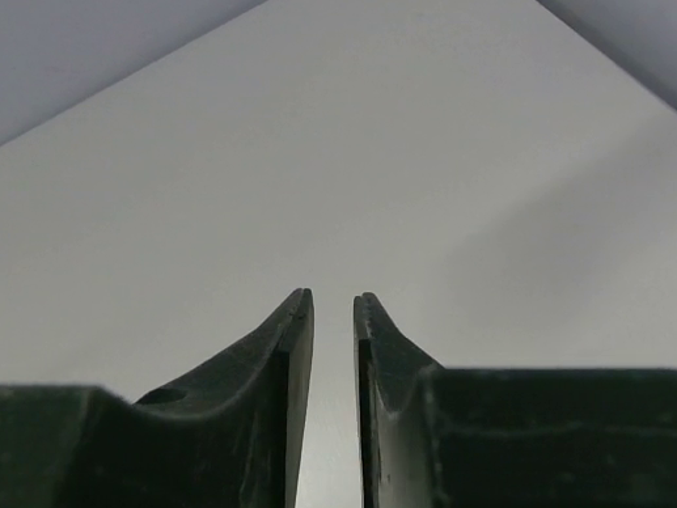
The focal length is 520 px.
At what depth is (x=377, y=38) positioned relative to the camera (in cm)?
48.9

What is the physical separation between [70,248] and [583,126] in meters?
0.451

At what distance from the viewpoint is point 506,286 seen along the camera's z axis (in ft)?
1.099

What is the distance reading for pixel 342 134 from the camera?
44.3cm

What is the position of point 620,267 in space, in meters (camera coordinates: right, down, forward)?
(0.177, 0.009, 0.318)

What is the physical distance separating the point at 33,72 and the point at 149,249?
0.881 feet

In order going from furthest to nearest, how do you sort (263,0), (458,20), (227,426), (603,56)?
(263,0)
(458,20)
(603,56)
(227,426)

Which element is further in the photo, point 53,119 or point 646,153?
point 53,119

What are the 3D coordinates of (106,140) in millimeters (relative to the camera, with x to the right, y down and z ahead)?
(-242, -119, 539)

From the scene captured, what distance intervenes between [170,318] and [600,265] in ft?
1.019

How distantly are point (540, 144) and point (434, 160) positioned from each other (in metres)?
0.080

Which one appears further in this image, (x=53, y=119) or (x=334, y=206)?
(x=53, y=119)

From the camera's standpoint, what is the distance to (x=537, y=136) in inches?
15.05

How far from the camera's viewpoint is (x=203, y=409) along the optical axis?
68 mm

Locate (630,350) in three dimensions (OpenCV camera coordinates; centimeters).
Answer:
(17.0, 5.6, 29.4)

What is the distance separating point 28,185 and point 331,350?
0.399m

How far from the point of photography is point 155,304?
16.38 inches

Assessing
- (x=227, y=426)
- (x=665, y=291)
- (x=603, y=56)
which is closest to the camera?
(x=227, y=426)

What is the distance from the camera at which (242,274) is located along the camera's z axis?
403 millimetres

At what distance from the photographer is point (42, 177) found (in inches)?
21.34

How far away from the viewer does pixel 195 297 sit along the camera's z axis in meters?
0.406

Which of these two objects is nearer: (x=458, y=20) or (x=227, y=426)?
(x=227, y=426)

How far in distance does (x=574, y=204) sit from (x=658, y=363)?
11.5 cm
